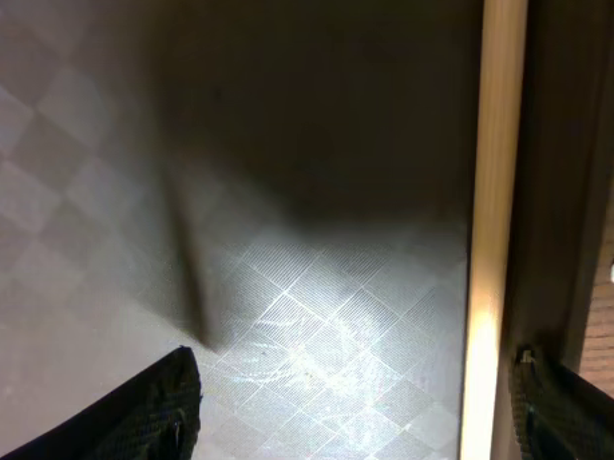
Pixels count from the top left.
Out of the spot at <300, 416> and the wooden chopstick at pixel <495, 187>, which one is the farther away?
spot at <300, 416>
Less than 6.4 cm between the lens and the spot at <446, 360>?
no
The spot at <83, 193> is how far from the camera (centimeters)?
9.8
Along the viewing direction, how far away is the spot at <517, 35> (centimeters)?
7.8
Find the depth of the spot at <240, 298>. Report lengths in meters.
0.104
